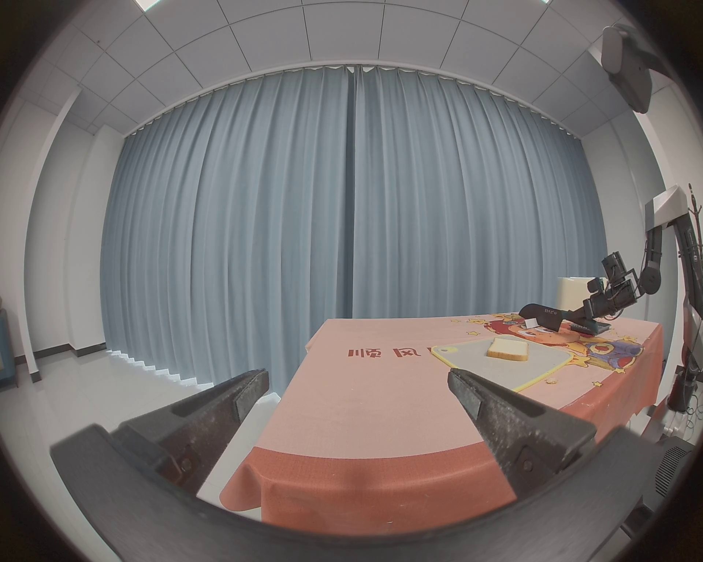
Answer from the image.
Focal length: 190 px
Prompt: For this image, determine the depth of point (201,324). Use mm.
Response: It's about 1188 mm away.

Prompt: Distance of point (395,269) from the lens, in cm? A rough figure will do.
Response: I'd say 120 cm.

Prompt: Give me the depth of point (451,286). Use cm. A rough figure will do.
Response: Point (451,286) sits about 118 cm away.

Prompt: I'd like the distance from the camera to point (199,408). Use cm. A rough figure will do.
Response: Point (199,408) sits about 5 cm away.

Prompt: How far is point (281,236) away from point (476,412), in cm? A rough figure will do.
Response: I'd say 125 cm.

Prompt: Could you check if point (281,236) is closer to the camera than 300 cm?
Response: yes

